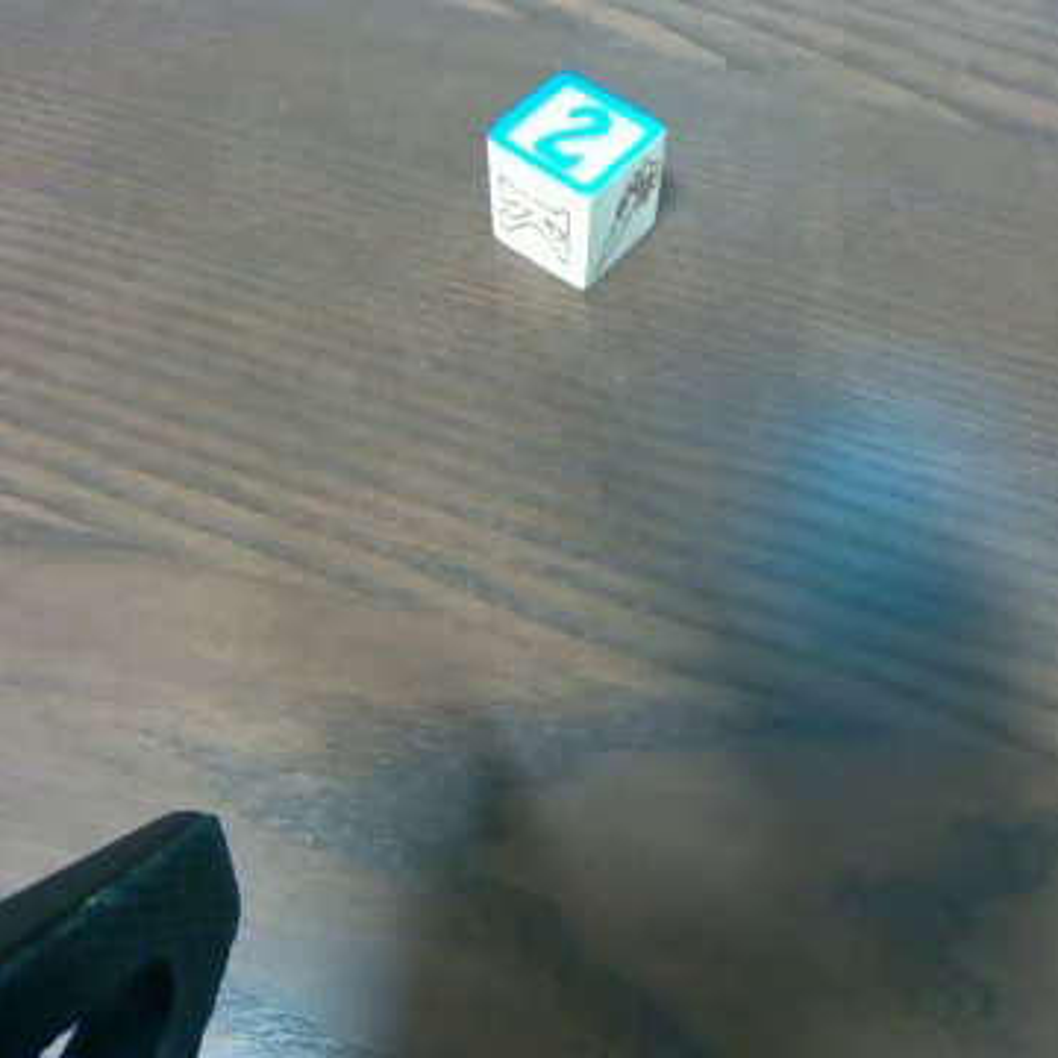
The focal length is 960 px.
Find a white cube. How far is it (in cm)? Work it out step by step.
Position in the image: (574, 148)
Opposite edges: (492, 129), (651, 224)
Span in pixels = sqrt((651 - 492)^2 + (224 - 129)^2) = 185 px
True span ≈ 4.3 cm
Depth = focal length * true span / span in pixels = 960 * 4.3 / 185 = 22.3 cm
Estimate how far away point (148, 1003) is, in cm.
8.3
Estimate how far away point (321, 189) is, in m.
0.235
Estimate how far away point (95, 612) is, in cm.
18.2
